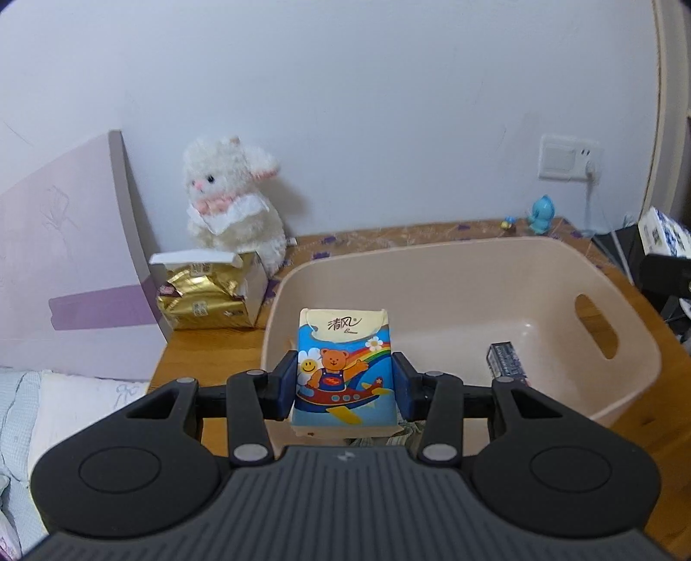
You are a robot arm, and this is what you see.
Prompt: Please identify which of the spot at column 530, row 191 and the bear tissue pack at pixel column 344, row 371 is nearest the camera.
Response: the bear tissue pack at pixel column 344, row 371

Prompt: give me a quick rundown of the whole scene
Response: A black gripper is holding a small colorful pack with a cartoon bear and rainbow on it, over a pale pink bin with a few small items inside. Behind and to the left are a fluffy white plush toy and a box of gold packets. There's a plain wall with a white socket plate at the back, and some bedding at lower left.

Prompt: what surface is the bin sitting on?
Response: a brown wooden table

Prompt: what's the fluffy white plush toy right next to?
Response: It's next to the open box with shiny gold packets, against the wall.

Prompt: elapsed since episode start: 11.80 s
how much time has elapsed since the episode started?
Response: 11.80 s have elapsed since the episode started.

